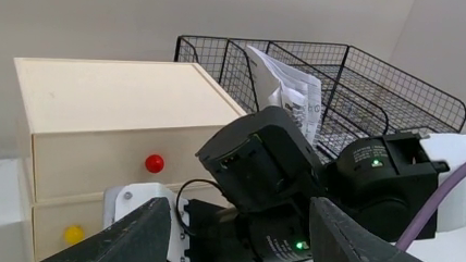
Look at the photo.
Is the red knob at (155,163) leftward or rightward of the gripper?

left

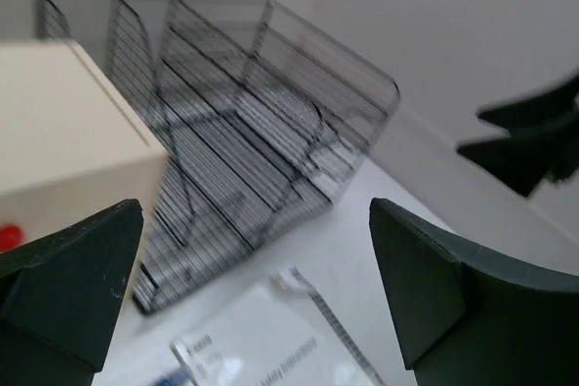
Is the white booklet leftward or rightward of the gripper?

right

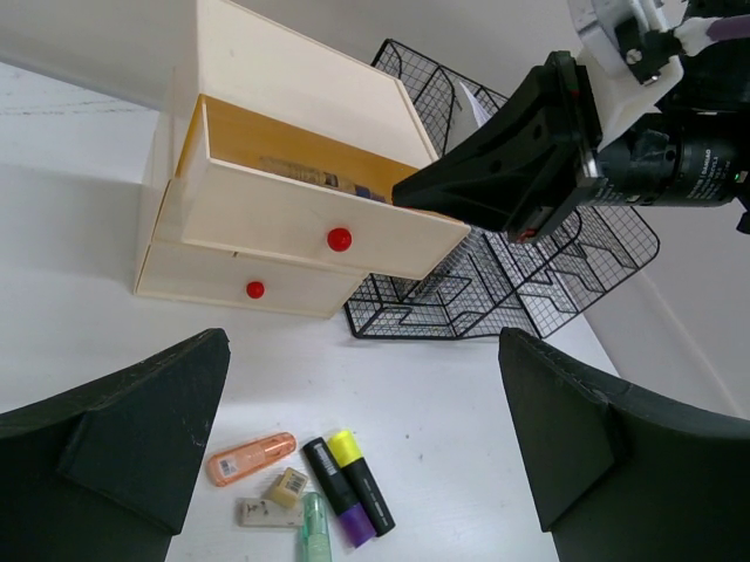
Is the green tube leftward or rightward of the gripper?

left

